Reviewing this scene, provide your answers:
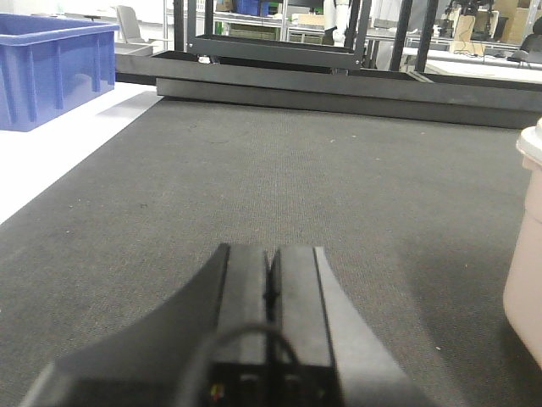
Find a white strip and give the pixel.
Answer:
(51,161)

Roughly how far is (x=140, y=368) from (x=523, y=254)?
319 mm

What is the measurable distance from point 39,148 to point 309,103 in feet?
1.823

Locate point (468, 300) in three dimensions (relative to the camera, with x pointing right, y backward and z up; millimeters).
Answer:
(174, -350, -97)

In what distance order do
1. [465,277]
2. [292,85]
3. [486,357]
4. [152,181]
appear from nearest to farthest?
[486,357] < [465,277] < [152,181] < [292,85]

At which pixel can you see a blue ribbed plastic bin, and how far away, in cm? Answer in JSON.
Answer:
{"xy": [51, 68], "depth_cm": 77.7}

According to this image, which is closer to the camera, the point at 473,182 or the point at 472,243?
the point at 472,243

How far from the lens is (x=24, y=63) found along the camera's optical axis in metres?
0.701

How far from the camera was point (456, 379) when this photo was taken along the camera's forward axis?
0.269 metres

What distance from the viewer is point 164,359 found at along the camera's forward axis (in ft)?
0.208

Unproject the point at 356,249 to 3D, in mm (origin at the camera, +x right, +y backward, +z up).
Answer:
(95, -412, -64)

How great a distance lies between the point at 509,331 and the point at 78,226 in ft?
1.292

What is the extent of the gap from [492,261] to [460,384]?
0.183 meters

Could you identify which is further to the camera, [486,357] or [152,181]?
[152,181]

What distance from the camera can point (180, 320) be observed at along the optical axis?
77mm

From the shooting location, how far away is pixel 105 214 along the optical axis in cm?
44.3

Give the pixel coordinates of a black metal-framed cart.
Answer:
[271,52]

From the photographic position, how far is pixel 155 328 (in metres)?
0.073

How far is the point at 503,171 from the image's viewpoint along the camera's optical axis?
682mm

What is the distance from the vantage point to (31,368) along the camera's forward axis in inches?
10.25
